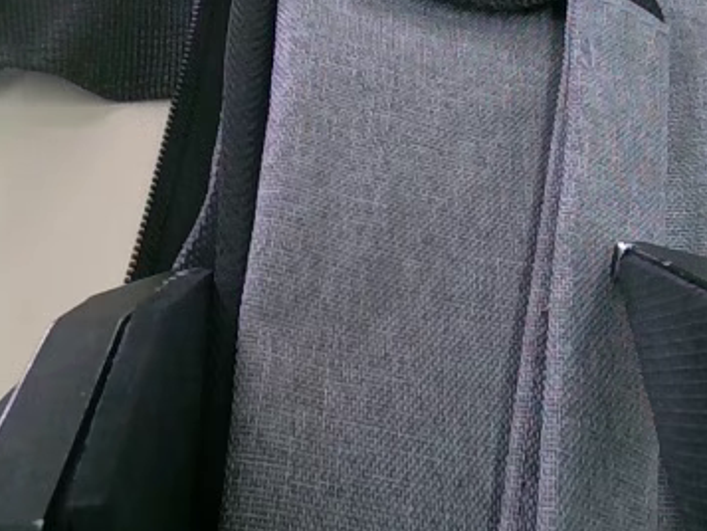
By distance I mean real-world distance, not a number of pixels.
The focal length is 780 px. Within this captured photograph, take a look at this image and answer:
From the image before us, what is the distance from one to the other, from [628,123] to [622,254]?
0.024 metres

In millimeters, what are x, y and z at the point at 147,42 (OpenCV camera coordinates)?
(-39, -42, 142)

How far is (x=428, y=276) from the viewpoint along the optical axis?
9.8 centimetres

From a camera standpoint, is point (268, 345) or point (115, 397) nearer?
point (115, 397)

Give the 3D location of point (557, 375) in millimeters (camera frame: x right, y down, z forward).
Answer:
(24, 13, 93)

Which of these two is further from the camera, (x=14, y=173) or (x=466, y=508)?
(x=14, y=173)

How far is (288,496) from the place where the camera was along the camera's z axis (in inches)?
3.29

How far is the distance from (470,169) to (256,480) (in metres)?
0.049

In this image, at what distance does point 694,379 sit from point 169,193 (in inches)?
2.69

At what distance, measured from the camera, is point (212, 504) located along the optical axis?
0.083 metres

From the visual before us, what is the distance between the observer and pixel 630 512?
8.9cm

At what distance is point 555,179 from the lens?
4.19 inches

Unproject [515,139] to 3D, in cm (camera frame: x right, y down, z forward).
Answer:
(2.2, -1.8, 10.9)

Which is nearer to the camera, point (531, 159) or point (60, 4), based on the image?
point (531, 159)

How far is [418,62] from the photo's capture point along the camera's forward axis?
0.110 m

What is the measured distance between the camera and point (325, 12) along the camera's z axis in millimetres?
108

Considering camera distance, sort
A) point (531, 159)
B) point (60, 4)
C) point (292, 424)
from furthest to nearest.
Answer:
1. point (60, 4)
2. point (531, 159)
3. point (292, 424)

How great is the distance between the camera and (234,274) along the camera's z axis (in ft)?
0.307

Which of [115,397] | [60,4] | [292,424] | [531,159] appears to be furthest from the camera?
[60,4]

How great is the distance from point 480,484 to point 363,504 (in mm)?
14

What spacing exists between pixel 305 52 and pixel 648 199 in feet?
0.166

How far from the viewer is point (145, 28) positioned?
5.65 inches

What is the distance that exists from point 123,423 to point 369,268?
1.60 inches
